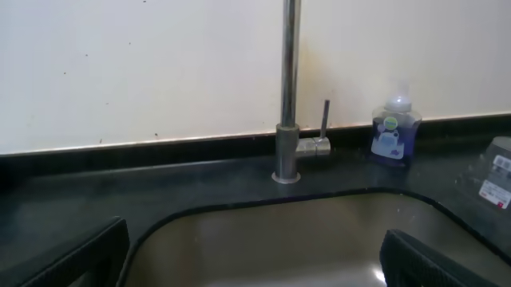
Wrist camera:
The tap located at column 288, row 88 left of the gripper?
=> no
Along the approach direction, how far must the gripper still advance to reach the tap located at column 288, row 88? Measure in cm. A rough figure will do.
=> 29 centimetres
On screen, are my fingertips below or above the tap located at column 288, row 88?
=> below
